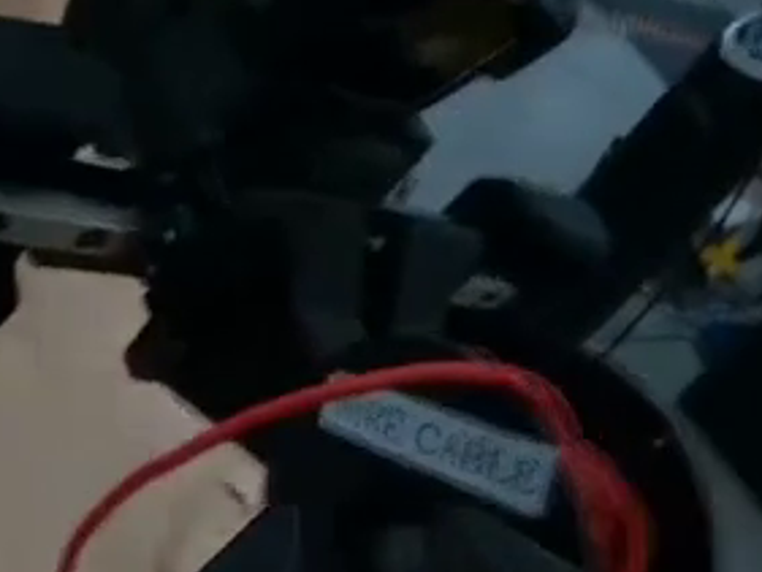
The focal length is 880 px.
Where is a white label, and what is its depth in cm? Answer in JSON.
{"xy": [486, 462], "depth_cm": 13.8}
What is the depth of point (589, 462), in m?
0.138
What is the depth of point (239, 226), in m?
0.175
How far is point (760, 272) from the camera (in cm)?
258.3
